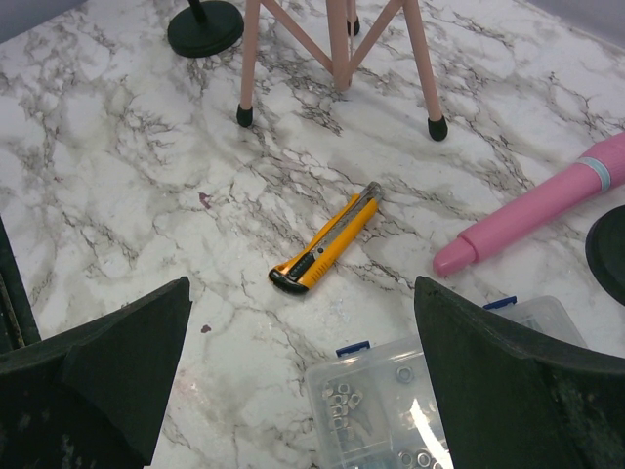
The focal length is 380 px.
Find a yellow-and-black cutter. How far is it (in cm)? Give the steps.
Pixel: (296, 276)
Endpoints: (280, 289), (381, 196)
Size in the image = √((381 − 280)² + (289 − 196)²) = 137 px
True size ≈ 13.5 cm
Depth = focal length × true size / size in the image = 380 × 13.5 / 137 = 37.4 cm
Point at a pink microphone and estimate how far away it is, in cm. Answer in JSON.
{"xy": [598, 171], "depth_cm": 33.7}
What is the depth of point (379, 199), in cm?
38.3
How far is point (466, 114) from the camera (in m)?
0.435
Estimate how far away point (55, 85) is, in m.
0.561
